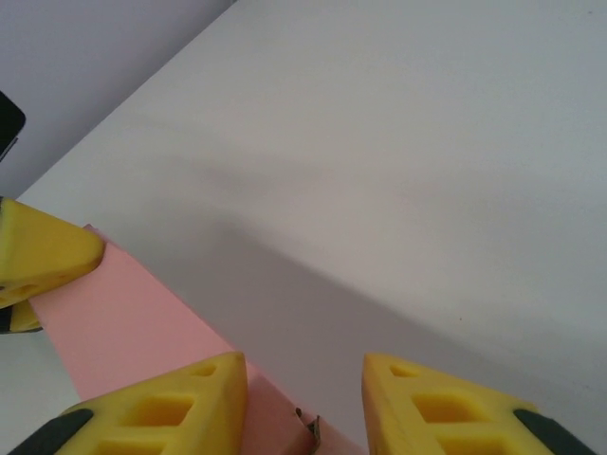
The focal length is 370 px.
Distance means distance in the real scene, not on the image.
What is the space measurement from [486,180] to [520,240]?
0.154 feet

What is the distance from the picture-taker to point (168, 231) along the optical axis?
12.72 inches

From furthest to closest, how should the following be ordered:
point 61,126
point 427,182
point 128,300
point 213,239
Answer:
1. point 61,126
2. point 213,239
3. point 427,182
4. point 128,300

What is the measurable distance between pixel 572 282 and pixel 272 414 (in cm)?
15.4

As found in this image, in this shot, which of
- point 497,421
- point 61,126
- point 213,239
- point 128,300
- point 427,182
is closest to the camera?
point 497,421

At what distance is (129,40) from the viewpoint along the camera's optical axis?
62.5 centimetres

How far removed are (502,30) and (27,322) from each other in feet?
1.28

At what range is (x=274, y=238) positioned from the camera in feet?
0.87

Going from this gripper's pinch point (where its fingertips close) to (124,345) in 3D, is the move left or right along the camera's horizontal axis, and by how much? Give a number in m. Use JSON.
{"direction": "left", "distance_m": 0.064}

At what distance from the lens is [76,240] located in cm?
15.6

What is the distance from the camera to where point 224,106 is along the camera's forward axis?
43.2cm

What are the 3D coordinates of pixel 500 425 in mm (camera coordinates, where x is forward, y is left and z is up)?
(60, -32, -33)

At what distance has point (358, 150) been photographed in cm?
28.6

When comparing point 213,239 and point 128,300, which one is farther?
point 213,239

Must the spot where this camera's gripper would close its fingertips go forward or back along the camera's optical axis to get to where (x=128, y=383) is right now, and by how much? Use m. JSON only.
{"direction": "forward", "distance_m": 0.026}

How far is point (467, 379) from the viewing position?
0.532ft

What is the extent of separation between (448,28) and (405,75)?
0.07 meters

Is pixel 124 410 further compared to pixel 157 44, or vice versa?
pixel 157 44

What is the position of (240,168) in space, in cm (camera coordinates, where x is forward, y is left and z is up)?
(33.8, 5.9, 5.4)

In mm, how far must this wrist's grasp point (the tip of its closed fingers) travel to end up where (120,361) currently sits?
72

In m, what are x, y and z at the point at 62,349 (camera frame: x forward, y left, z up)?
(0.137, 0.091, -0.046)

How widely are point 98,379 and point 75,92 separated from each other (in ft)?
2.02

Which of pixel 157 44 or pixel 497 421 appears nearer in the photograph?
pixel 497 421

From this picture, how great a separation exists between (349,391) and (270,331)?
0.198 feet

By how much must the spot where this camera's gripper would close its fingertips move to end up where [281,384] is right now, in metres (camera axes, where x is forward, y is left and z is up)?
(0.100, 0.014, -0.047)

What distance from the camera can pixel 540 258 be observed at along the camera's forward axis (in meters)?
0.18

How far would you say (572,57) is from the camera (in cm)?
25.5
